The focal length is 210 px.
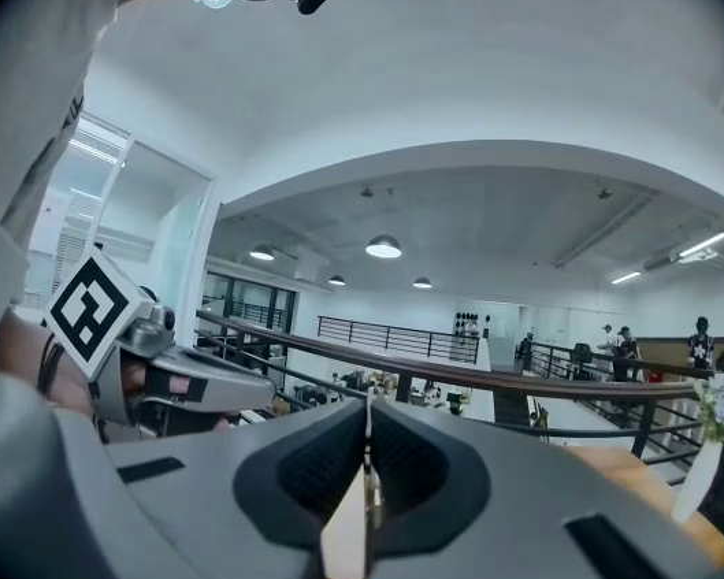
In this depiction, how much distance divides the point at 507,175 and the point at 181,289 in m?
4.227

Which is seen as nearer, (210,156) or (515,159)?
(515,159)

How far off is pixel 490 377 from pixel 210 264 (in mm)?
5647

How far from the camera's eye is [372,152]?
1162 mm

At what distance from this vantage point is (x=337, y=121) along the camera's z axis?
4.633 ft

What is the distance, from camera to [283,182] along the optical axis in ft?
5.028

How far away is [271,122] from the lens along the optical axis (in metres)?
1.901

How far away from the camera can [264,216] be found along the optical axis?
452.5 centimetres

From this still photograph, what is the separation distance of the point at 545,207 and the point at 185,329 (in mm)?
5285

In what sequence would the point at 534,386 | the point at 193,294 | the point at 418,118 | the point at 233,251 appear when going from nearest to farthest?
the point at 534,386 → the point at 418,118 → the point at 193,294 → the point at 233,251

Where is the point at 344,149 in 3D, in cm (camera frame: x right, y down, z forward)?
(-12.7, -96.6, 128.5)

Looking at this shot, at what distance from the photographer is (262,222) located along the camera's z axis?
468.8cm

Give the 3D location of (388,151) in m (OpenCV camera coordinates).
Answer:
(0.150, -0.828, 1.108)

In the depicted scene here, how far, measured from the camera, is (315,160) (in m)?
1.388

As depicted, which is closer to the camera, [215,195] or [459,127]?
[459,127]

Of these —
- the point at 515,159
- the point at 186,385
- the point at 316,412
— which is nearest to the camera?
the point at 316,412

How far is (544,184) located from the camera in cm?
229.5

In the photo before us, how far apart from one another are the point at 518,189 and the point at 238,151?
388.9 cm

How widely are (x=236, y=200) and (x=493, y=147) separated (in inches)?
86.02

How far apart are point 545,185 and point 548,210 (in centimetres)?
70.6

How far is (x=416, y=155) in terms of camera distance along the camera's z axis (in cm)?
109.3

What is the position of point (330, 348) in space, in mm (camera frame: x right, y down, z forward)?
(-175, 325, 1109)

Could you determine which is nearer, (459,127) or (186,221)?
(459,127)
